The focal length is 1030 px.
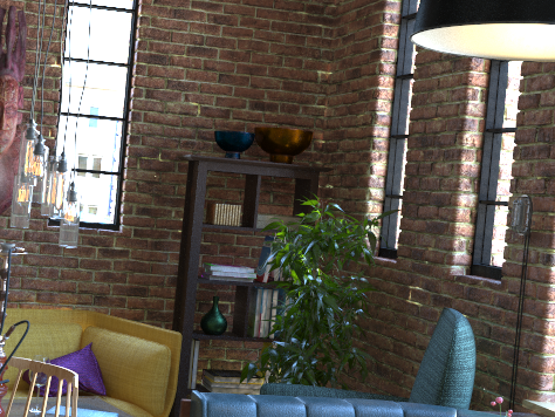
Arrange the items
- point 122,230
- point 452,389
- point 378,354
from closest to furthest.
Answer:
point 452,389 → point 378,354 → point 122,230

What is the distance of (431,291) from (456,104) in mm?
833

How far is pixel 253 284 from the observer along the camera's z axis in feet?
18.6

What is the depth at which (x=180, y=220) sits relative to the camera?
5853 mm

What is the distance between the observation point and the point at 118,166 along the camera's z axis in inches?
230

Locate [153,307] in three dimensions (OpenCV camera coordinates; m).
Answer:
(-0.70, 0.56, 5.81)

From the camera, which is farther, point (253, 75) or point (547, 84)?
point (253, 75)

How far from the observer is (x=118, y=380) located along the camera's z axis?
5202 mm

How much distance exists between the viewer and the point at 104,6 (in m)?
5.75

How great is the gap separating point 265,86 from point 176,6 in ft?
2.25

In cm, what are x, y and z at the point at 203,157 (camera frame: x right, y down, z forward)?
(-40, -27, 548)

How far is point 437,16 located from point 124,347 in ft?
11.2

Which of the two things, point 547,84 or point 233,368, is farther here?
point 233,368

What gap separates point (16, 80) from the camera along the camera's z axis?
5.41 m

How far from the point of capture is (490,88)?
15.1ft

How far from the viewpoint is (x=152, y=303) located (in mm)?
5811

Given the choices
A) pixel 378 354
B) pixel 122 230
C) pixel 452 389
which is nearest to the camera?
pixel 452 389

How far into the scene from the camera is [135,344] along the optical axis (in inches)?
206

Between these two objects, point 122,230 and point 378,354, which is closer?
point 378,354

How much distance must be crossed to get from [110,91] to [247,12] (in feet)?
2.98

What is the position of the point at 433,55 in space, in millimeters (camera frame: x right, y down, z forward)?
(712, -707, 4894)

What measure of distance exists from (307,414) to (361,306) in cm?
154

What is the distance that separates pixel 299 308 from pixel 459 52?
2.60m
